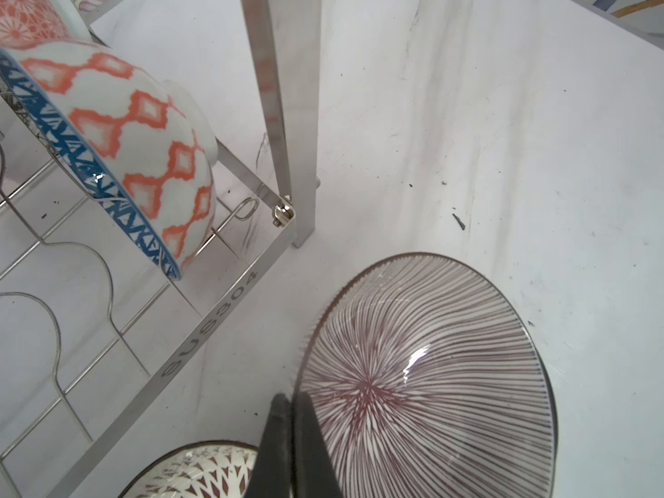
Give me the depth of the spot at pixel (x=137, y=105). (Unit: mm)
~103 mm
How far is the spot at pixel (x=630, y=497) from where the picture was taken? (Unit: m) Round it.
~0.20 m
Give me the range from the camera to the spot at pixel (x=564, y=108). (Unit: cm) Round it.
~27 cm
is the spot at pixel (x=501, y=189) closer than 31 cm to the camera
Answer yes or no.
Yes
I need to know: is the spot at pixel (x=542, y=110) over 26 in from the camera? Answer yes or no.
No
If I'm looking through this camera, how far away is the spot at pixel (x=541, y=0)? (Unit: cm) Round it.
~30 cm
